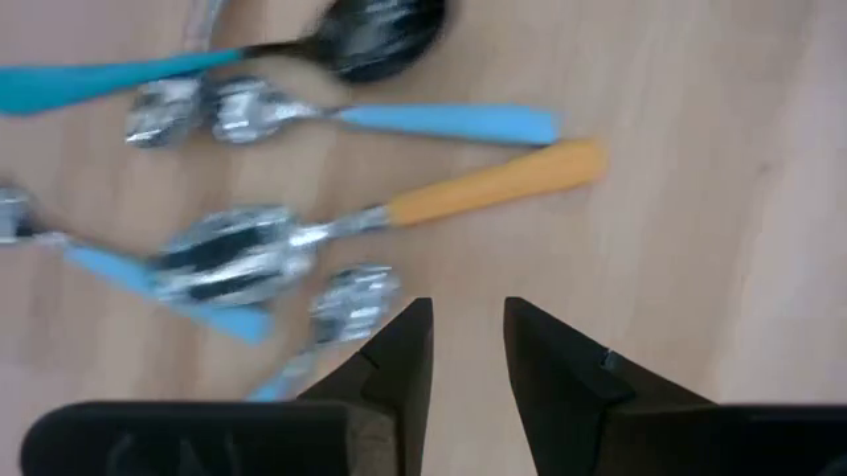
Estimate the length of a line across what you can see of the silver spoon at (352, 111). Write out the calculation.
Actual size: about 14.4 cm
Opposite edges: (215, 110), (555, 113)
Size in pixels = sqrt((555 - 215)^2 + (113 - 110)^2) = 340 px
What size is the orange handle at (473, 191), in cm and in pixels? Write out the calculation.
Actual size: about 9.4 cm
Opposite edges: (389, 217), (602, 154)
Size in pixels = sqrt((602 - 389)^2 + (217 - 154)^2) = 222 px
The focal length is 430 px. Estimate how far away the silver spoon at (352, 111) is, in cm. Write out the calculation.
Depth = focal length * actual size / size in pixels = 430 * 14.4 / 340 = 18.2 cm
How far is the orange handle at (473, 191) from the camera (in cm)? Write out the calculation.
Depth = focal length * actual size / size in pixels = 430 * 9.4 / 222 = 18.2 cm
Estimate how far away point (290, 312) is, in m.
0.19
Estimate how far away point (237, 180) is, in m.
0.19
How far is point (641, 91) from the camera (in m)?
0.19
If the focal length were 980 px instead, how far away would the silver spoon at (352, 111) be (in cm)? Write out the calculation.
Depth = focal length * actual size / size in pixels = 980 * 14.4 / 340 = 41.5 cm
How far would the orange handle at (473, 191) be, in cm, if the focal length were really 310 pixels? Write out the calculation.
Depth = focal length * actual size / size in pixels = 310 * 9.4 / 222 = 13.1 cm
